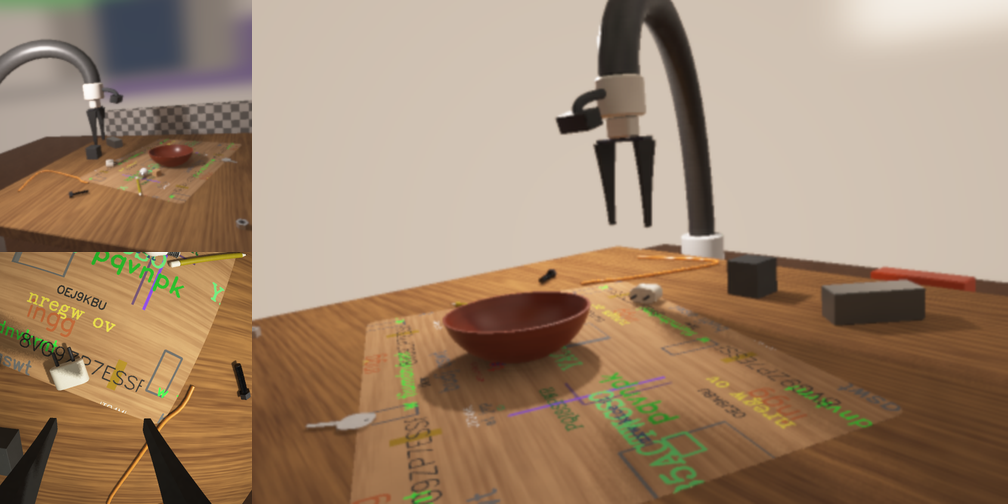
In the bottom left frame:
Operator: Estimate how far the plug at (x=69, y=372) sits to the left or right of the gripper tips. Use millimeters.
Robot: Left 34 millimeters
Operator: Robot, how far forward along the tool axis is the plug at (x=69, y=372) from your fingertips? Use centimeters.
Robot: 8.0 centimeters
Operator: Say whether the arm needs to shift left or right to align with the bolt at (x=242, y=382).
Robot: Right
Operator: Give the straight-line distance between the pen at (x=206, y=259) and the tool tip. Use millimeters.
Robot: 222 millimeters
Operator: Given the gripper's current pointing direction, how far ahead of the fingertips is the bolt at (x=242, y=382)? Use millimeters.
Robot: 91 millimeters
